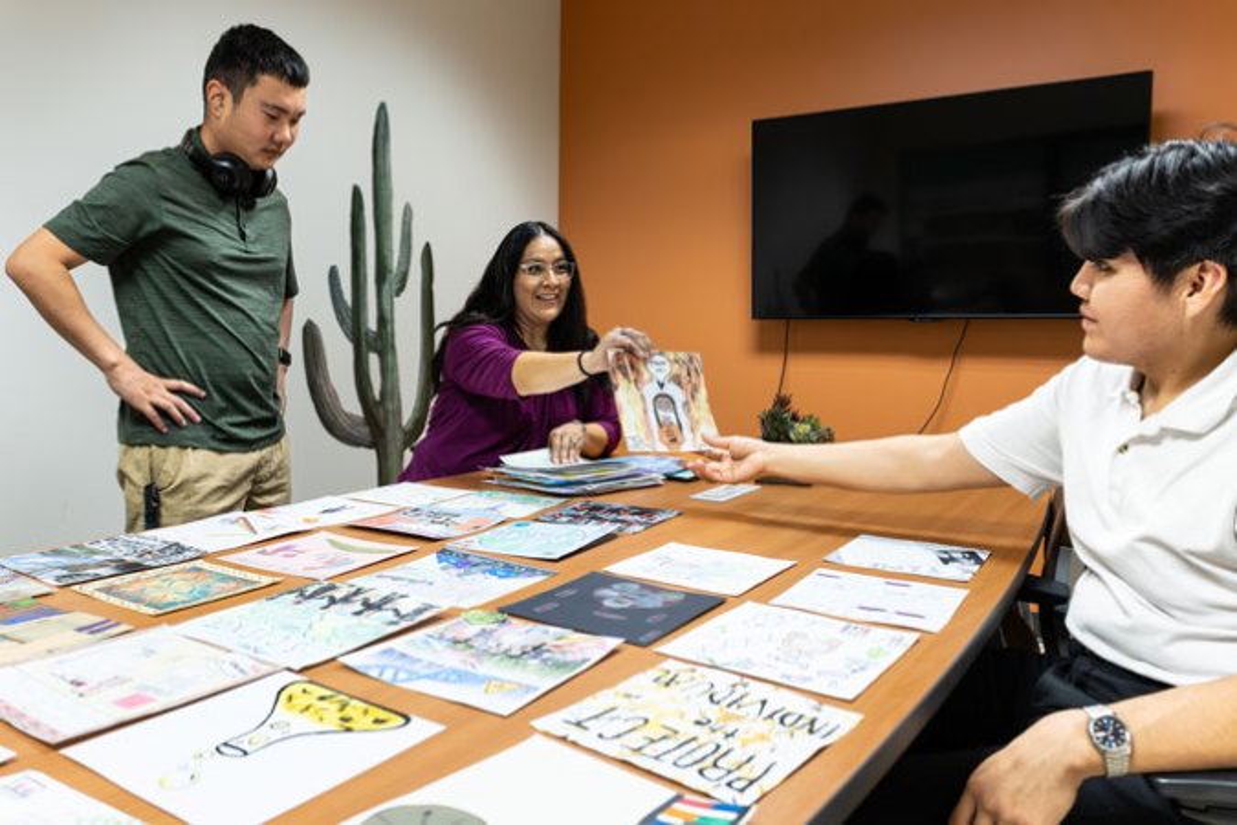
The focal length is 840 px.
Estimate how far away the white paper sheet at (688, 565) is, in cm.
121.1
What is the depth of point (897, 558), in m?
1.28
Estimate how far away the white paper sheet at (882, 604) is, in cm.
108.2
